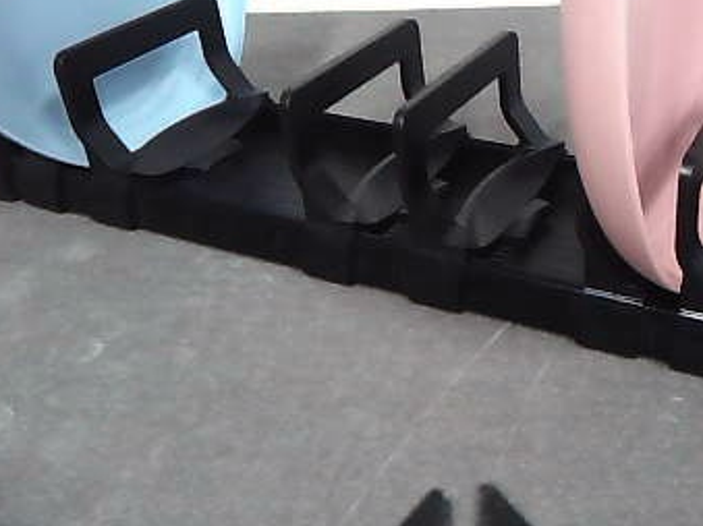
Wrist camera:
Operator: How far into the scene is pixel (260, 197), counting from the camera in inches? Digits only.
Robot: 17.9
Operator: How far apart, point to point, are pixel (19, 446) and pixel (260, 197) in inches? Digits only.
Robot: 6.7
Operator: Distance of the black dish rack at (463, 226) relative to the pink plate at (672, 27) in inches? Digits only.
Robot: 4.5
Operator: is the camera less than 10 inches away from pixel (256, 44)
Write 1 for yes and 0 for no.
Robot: 0
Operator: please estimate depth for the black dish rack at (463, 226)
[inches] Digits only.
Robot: 14.7
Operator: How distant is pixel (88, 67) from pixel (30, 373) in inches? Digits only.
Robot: 5.9
